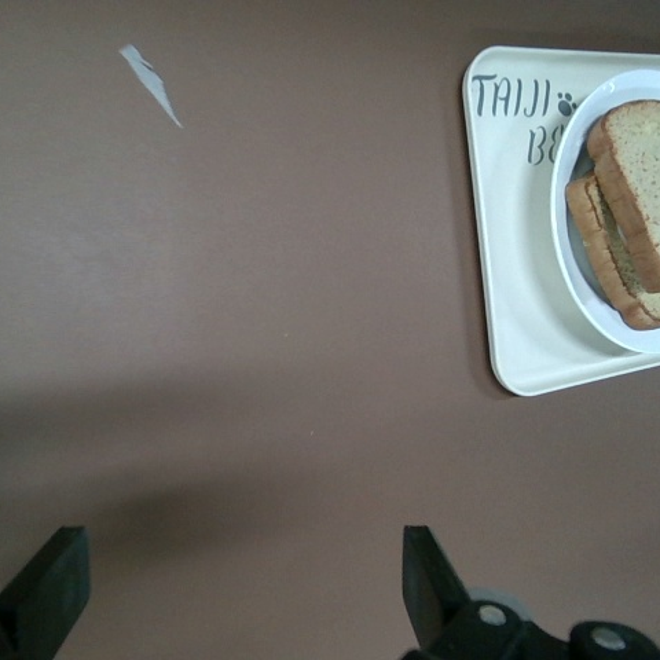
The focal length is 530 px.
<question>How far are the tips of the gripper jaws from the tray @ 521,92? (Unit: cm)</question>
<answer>40.7 cm</answer>
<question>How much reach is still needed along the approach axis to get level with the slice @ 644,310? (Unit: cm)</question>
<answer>25.1 cm</answer>
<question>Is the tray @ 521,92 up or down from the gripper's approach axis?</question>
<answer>up</answer>
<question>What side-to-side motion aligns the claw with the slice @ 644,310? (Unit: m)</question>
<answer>right: 0.291 m</answer>
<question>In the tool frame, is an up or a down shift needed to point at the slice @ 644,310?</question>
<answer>up</answer>
